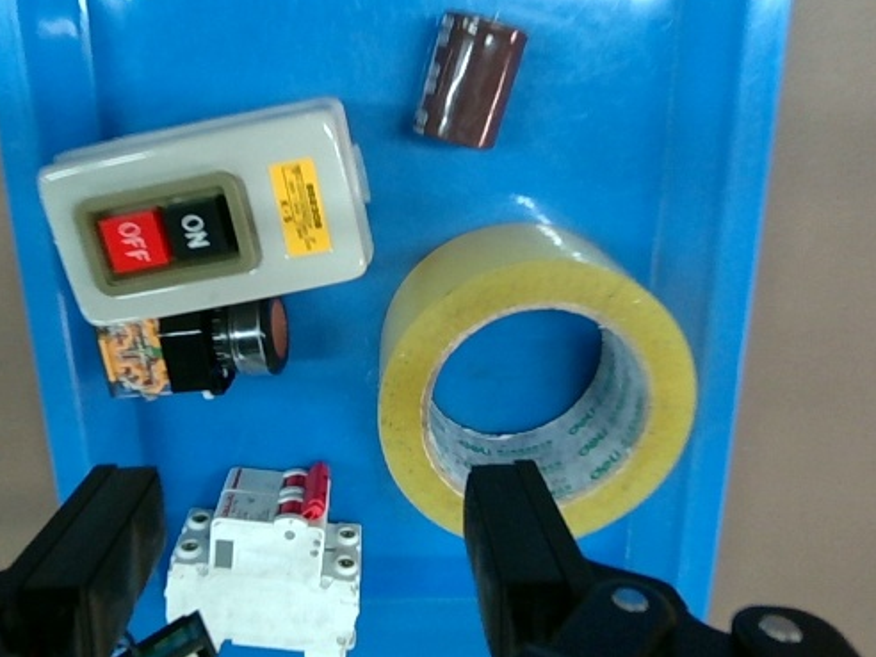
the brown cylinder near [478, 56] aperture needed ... 2.7 cm
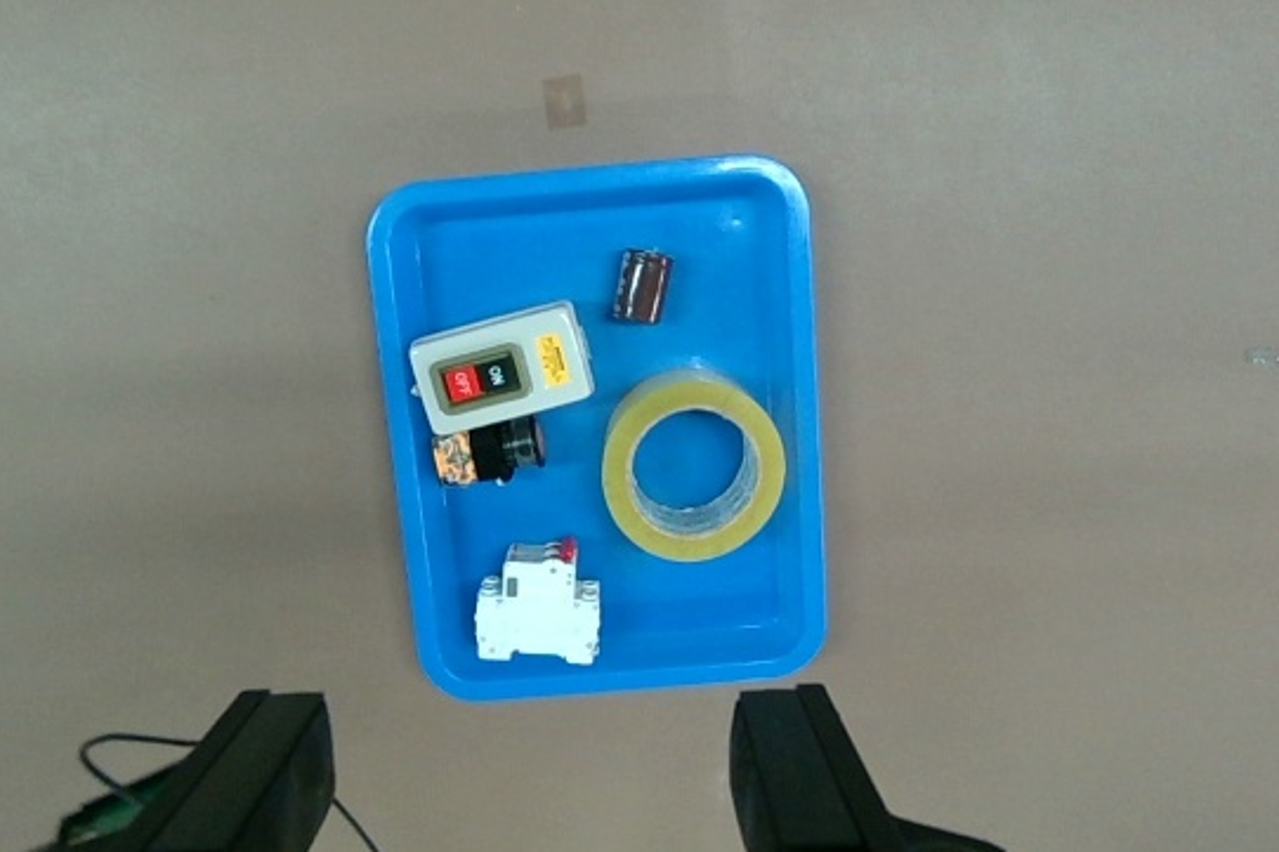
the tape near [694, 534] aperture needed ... 10.8 cm
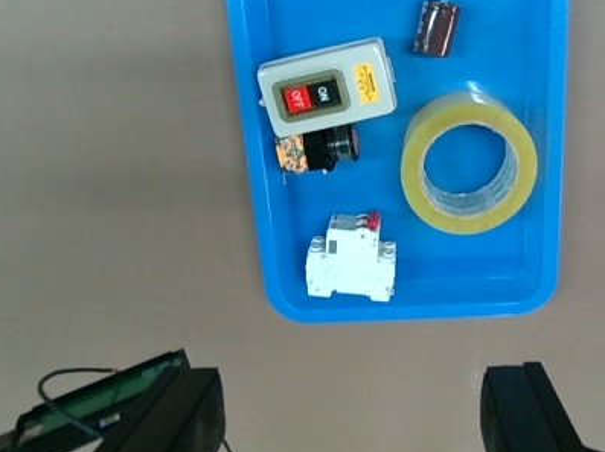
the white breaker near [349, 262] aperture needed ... 7.6 cm
